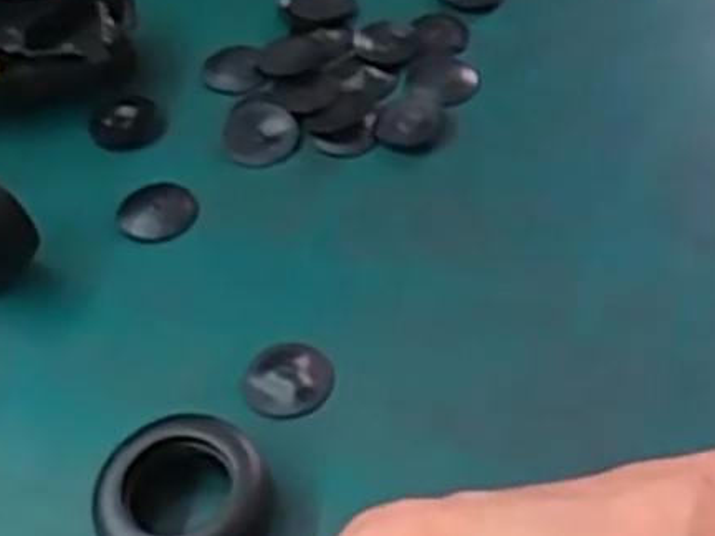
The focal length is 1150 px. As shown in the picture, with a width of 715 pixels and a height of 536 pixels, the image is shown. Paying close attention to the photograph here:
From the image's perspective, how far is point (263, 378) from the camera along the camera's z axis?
0.39 metres

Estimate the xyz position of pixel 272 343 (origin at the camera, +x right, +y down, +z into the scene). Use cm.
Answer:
(-2.8, 2.5, 39.3)

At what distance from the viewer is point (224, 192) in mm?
438

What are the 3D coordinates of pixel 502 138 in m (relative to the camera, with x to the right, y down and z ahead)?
(0.058, -0.052, 0.451)

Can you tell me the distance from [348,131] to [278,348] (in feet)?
0.33

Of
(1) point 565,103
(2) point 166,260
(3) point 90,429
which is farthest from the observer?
(1) point 565,103

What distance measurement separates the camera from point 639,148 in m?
0.44

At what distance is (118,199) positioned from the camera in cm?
43.8

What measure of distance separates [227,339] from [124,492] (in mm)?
68

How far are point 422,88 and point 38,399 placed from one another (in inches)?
7.53

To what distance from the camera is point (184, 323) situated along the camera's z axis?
40.5 cm

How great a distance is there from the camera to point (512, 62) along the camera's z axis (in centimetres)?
47.6

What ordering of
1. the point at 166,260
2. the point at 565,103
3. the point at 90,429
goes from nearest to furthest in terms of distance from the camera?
the point at 90,429
the point at 166,260
the point at 565,103

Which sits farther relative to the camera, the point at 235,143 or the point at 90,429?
the point at 235,143

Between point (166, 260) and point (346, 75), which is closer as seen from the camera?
point (166, 260)

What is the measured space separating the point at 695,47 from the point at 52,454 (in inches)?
11.71

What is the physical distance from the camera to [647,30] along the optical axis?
47.7 centimetres

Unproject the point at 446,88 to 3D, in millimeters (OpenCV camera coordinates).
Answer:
(36, -74, 468)

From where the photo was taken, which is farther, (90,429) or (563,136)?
(563,136)

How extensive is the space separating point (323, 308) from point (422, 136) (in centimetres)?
8.8

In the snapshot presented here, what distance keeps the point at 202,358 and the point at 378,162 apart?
0.10 metres

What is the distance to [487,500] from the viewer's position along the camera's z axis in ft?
0.79

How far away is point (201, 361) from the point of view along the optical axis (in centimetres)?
39.3
